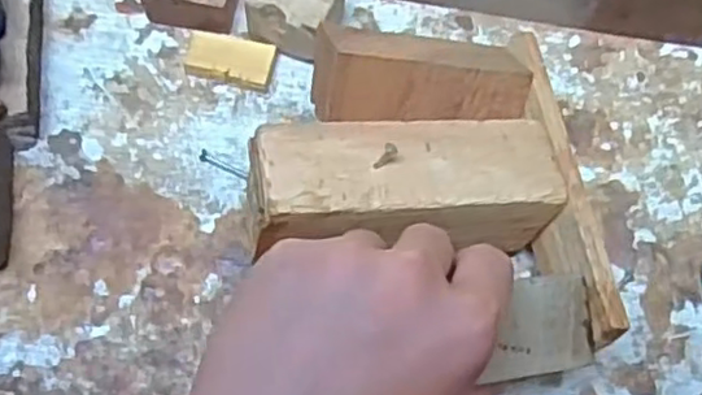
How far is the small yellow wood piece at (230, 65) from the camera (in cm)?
40.9
